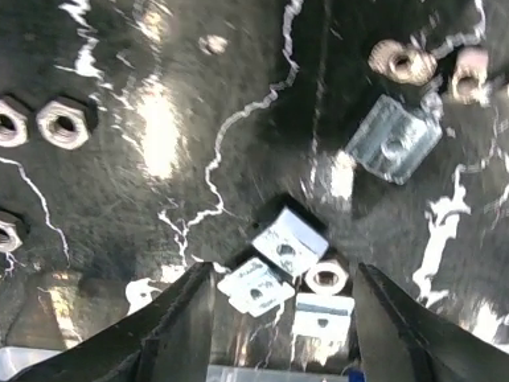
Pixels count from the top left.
1. To grab the hex nut located at 3,118, should the gripper head right or left in the camera's view?
1: left
2: right
1
2. On a round trip from its current spot to the silvery nut located at 3,230 and back, does the gripper's return leg head left in the camera view?
1: no
2: yes
1
3. Suppose the silvery nut located at 3,230 is slid to the left in the camera's view while the gripper stays still. Relative to the gripper, is the silvery nut located at 3,230 moving toward it or away from it?
1: toward it
2: away from it
2
4. If objects were handed over in order from the top of the image to the bottom, which of the hex nut located at 3,118 or the silvery nut located at 3,230 would be handed over last?
1: the hex nut
2: the silvery nut
2
5. Would the hex nut located at 3,118 be left of centre in a horizontally flipped copy of this image?
1: no
2: yes
1
